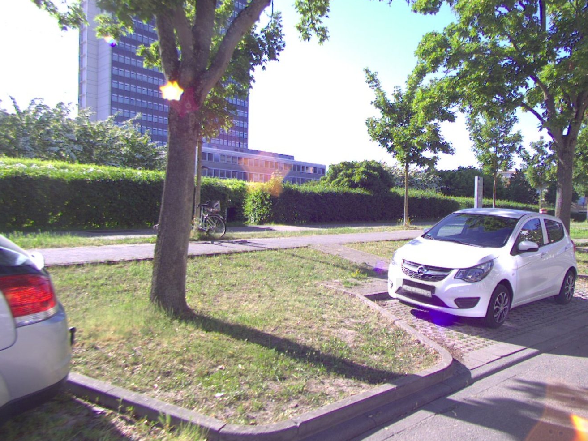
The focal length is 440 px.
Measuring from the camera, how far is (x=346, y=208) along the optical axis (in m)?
21.4

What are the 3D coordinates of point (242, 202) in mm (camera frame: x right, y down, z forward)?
(-2659, -930, 23444)

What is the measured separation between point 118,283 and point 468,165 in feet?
257

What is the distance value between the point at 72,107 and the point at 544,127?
29.9 meters

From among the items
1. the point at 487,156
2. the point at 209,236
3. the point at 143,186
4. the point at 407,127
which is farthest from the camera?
the point at 487,156

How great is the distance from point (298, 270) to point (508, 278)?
3.64 m

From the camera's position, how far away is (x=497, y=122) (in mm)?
25325

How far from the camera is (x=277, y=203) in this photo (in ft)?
59.8

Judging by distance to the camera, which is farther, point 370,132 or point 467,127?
point 467,127

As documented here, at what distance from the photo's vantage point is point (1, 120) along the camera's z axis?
88.3ft

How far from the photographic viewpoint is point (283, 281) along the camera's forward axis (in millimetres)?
7280

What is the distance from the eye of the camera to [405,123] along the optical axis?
59.4 feet

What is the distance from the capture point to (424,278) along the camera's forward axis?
18.9 ft

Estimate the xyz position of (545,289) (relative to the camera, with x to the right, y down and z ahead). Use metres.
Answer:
(3.75, 1.00, 6.41)

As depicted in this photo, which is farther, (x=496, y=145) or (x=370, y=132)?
(x=496, y=145)

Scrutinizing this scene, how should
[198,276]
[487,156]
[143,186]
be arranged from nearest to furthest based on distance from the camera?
[198,276]
[143,186]
[487,156]

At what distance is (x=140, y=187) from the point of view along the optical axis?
46.4ft

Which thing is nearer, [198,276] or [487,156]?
[198,276]

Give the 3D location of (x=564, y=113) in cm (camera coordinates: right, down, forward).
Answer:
(695, -265, 1097)

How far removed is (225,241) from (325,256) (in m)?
2.55

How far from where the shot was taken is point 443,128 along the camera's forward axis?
61.0 ft

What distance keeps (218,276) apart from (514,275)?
14.6 feet

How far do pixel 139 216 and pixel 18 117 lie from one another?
1773cm
